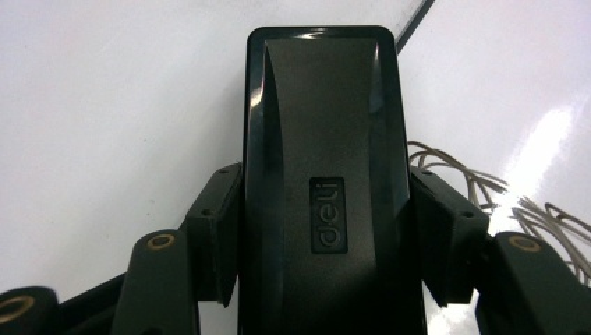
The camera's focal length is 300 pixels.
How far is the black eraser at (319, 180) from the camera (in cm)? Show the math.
Physical size ≈ 4.2 cm
Edges: (244, 180), (407, 180)
Size in the image = 407 - 244 = 163 px
Distance from the camera = focal length × physical size / size in the image = 300 × 4.2 / 163 = 7.7 cm
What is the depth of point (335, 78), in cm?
8.5
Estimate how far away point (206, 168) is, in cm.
12.9
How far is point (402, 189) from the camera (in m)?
0.077
